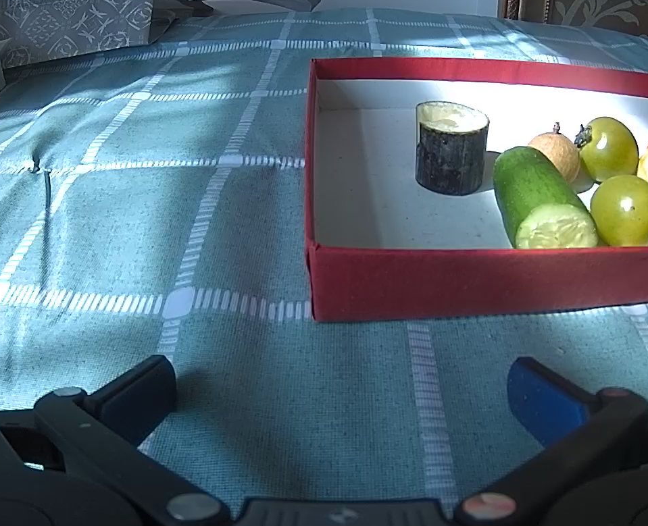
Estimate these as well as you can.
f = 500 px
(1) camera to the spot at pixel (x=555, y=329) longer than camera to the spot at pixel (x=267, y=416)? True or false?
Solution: True
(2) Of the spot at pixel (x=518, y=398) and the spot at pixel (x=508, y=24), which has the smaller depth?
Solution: The spot at pixel (x=518, y=398)
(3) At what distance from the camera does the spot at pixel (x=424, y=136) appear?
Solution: 21.9 cm
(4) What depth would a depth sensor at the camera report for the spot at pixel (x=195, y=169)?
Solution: 25.4 cm
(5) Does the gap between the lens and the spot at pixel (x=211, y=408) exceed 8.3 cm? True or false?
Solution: True
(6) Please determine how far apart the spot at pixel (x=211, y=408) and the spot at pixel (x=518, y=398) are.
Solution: 9.1 cm
